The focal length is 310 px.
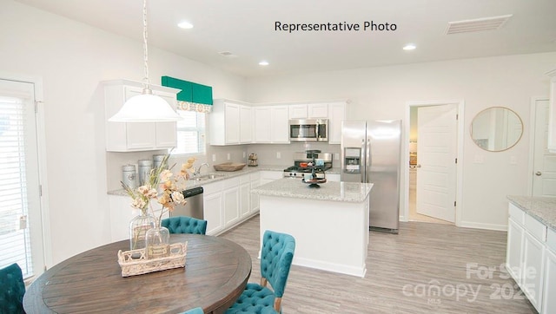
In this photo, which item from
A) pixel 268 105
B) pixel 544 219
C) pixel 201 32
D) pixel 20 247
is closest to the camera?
pixel 544 219

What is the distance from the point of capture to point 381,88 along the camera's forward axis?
222 inches

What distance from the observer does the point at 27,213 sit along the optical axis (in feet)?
9.59

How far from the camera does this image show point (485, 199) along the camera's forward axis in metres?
5.12

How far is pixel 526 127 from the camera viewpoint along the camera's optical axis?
4863 millimetres

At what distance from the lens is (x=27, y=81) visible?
2.88 meters

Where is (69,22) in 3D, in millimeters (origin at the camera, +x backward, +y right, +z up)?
(-3248, -2213, 1431)

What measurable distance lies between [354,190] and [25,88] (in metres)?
3.52

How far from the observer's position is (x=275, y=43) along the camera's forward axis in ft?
13.6

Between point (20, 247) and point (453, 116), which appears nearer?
point (20, 247)

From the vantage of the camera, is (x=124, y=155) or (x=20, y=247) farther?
(x=124, y=155)

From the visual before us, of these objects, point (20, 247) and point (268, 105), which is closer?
point (20, 247)

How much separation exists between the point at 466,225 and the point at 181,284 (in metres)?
5.19

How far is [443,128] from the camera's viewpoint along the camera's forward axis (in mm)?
5508

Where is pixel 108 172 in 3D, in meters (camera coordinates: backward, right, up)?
(-3.65, -2.02, -0.18)

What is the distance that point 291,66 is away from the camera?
219 inches

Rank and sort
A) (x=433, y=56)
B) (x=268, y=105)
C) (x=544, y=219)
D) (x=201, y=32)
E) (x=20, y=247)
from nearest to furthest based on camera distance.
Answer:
1. (x=544, y=219)
2. (x=20, y=247)
3. (x=201, y=32)
4. (x=433, y=56)
5. (x=268, y=105)

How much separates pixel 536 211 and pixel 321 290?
2.06 meters

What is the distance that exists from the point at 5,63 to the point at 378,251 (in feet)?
15.0

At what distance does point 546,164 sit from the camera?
4.79m

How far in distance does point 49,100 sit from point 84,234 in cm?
148

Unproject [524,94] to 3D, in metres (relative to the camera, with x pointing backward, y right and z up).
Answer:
(-4.85, 3.89, 1.00)

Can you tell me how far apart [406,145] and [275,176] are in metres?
2.46
